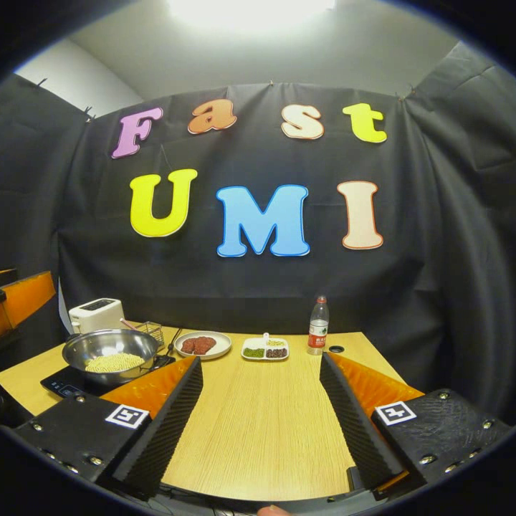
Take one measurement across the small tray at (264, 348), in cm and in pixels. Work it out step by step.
True span ≈ 16.7 cm
Opposite edges: (242, 346), (290, 347)
Apparent span = √((290 − 242)² + (347 − 346)²) = 48 px
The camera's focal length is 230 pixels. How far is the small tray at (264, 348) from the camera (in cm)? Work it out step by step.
Depth = focal length × true span ÷ apparent span = 230 × 16.7 ÷ 48 = 80.0 cm
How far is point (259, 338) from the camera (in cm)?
84.2
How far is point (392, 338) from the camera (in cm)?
83.5
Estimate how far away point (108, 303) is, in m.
0.752
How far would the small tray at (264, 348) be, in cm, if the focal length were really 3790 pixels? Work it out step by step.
Depth = focal length × true span ÷ apparent span = 3790 × 16.7 ÷ 48 = 1318.6 cm
